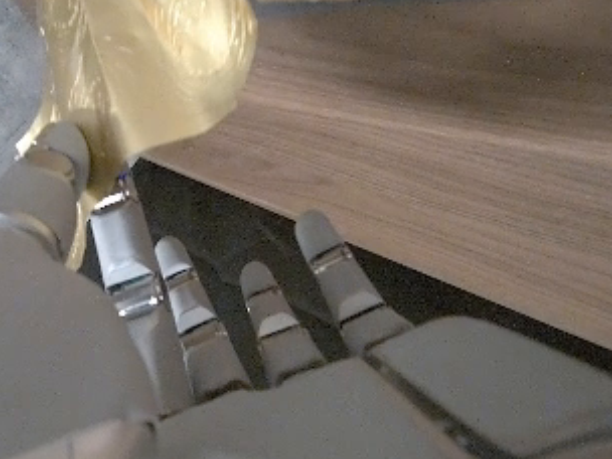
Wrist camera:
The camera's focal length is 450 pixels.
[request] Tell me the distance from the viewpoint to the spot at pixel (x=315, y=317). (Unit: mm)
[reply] 510 millimetres
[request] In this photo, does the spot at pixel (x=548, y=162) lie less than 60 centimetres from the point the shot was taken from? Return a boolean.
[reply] true
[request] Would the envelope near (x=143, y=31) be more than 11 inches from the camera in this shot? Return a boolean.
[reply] false
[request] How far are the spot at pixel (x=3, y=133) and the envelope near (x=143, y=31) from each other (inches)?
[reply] 31 inches
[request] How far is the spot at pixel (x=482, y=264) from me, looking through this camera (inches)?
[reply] 17 inches
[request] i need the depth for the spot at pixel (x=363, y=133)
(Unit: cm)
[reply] 40 centimetres
